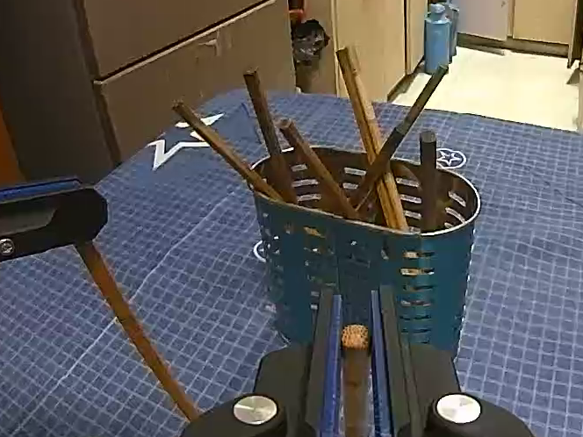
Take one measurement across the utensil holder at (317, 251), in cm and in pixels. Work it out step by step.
Real size ≈ 13.8 cm
Edge pixels: (264, 244), (469, 261)
Size in pixels = √((469 − 264)² + (261 − 244)²) = 206 px
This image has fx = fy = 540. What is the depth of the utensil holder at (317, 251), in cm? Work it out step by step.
Depth = focal length × real size / size in pixels = 540 × 13.8 / 206 = 36.2 cm
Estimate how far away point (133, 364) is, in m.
0.394
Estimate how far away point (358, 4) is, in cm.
185.5
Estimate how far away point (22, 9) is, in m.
0.853
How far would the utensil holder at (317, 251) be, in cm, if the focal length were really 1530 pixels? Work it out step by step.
Depth = focal length × real size / size in pixels = 1530 × 13.8 / 206 = 102.5 cm
